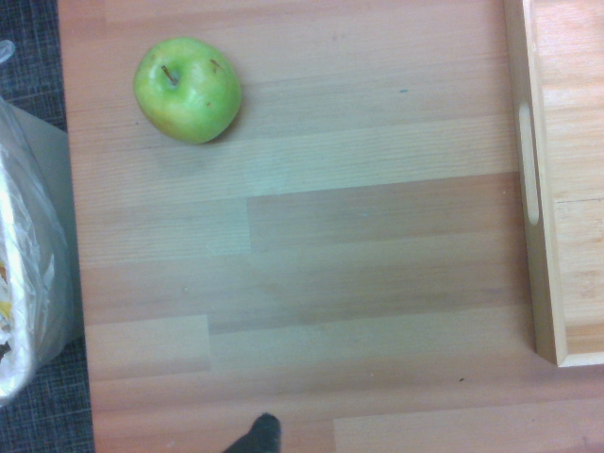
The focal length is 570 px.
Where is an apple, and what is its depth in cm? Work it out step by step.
Pixel: (187, 89)
Endpoints: (149, 50), (225, 127)
Apparent size = sqrt((225 - 149)^2 + (127 - 50)^2) = 108 px
Real size ≈ 6.9 cm
Distance = focal length * real size / apparent size = 570 * 6.9 / 108 = 36.4 cm
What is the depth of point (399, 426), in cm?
40.7
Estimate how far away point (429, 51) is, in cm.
42.1
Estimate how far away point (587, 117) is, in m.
0.41
